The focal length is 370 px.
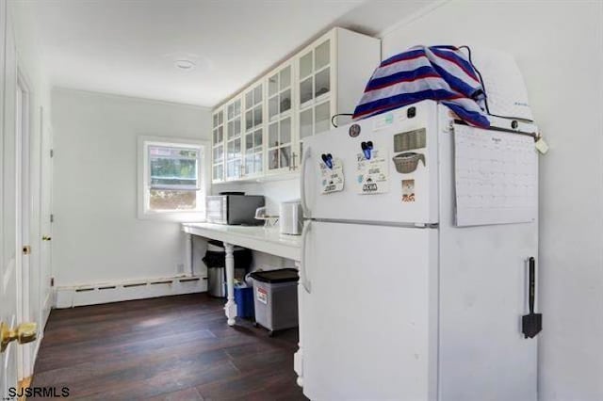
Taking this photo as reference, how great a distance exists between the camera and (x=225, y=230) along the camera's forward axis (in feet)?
11.7

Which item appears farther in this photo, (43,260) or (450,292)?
(43,260)

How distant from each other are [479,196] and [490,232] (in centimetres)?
18

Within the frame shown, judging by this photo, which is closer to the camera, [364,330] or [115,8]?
[364,330]

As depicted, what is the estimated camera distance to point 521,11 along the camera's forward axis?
182cm

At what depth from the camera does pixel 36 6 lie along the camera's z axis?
7.66 ft

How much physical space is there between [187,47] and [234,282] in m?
2.20

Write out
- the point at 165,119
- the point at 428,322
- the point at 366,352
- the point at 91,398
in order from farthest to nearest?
1. the point at 165,119
2. the point at 91,398
3. the point at 366,352
4. the point at 428,322

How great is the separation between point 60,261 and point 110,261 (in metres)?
0.49

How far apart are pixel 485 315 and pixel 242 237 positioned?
1.95 m

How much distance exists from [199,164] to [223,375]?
9.96 feet

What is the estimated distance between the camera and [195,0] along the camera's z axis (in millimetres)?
2277

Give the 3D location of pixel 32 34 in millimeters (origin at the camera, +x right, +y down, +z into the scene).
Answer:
(-1779, -1100, 2477)

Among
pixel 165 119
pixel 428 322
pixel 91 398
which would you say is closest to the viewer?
pixel 428 322

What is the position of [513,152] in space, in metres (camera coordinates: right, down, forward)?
(0.90, -0.20, 1.58)

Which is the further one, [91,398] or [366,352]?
[91,398]

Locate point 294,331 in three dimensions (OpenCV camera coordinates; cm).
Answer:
(-6, 115, 329)

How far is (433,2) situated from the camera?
2.22 metres

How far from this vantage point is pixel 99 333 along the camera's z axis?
3.27 m

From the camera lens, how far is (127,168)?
443 cm

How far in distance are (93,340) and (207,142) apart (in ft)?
8.74

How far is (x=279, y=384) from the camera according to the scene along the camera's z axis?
7.75 feet

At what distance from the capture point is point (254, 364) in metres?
2.63
